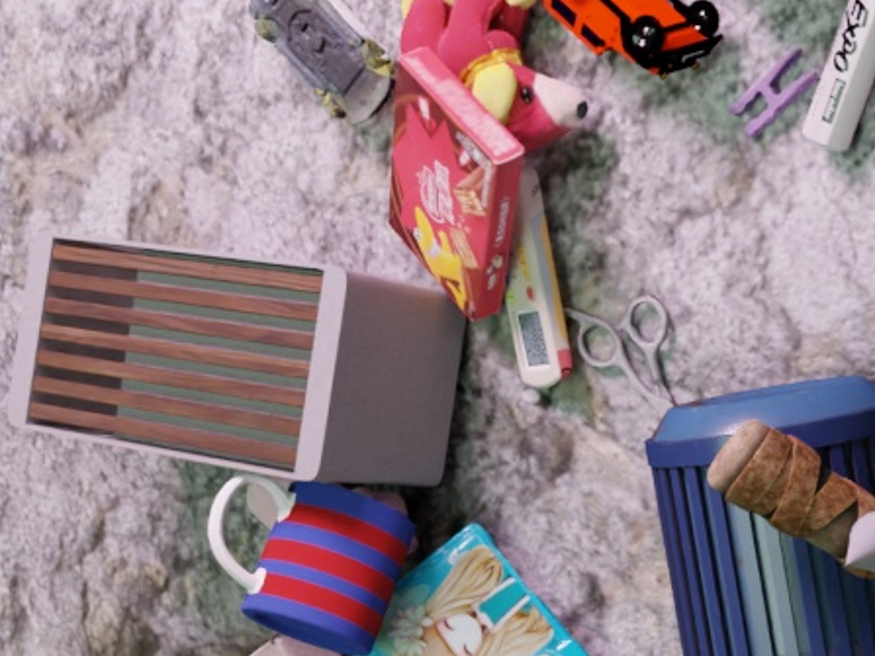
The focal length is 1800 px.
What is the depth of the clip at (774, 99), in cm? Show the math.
Edge pixels: (746, 137), (816, 71)
Real span across the view ≈ 4.9 cm
Span in the image = √((816 − 746)² + (137 − 71)²) = 96 px
Distance = focal length × real span ÷ span in the image = 1800 × 4.9 ÷ 96 = 91.9 cm
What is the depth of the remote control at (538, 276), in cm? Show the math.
Edge pixels: (523, 169), (562, 378)
Real span across the view ≈ 11.9 cm
Span in the image = √((562 − 523)² + (378 − 169)²) = 213 px
Distance = focal length × real span ÷ span in the image = 1800 × 11.9 ÷ 213 = 100.6 cm
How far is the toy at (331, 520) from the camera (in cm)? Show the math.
Edge pixels: (275, 521), (415, 540)
Real span across the view ≈ 8.5 cm
Span in the image = √((415 − 275)² + (540 − 521)²) = 141 px
Distance = focal length × real span ÷ span in the image = 1800 × 8.5 ÷ 141 = 108.5 cm
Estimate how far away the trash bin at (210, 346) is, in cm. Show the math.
Edge pixels: (25, 332), (453, 393)
Real span across the view ≈ 25.0 cm
Span in the image = √((453 − 25)² + (393 − 332)²) = 432 px
Distance = focal length × real span ÷ span in the image = 1800 × 25.0 ÷ 432 = 104.2 cm
